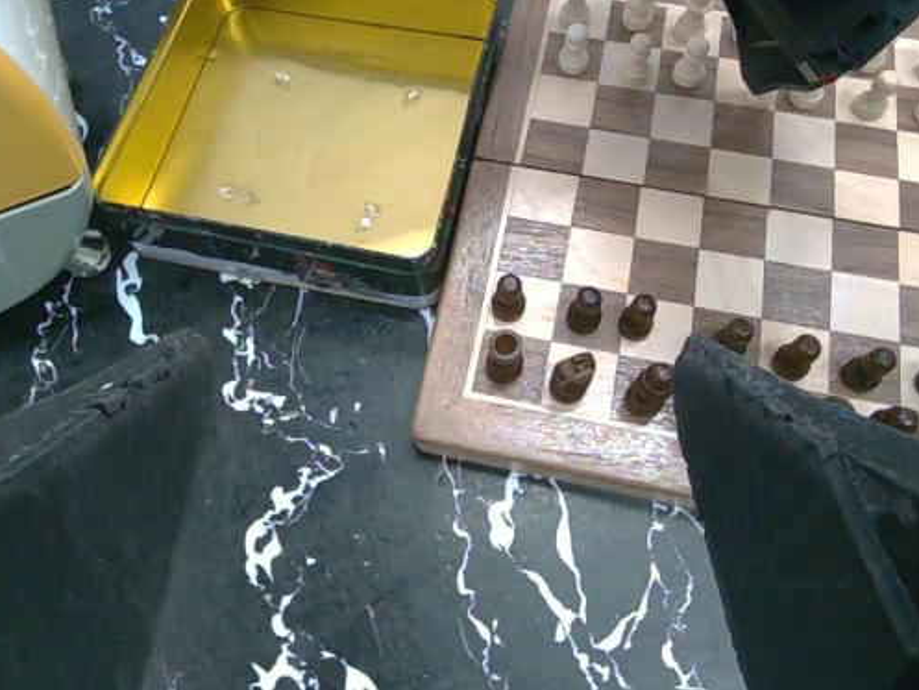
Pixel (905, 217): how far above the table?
It's 2.4cm up.
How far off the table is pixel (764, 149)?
It's 2.4cm up.
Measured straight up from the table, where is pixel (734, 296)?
It's 2.4cm up.
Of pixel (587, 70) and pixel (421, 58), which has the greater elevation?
It's pixel (587, 70).
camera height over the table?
The camera is at 36.9cm.
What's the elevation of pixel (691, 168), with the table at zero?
It's 2.4cm up.
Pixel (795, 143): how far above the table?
Its height is 2.4cm.
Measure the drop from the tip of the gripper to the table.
The drop is 22.7cm.
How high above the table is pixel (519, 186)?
It's 2.5cm up.
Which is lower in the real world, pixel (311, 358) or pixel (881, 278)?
It's pixel (311, 358).
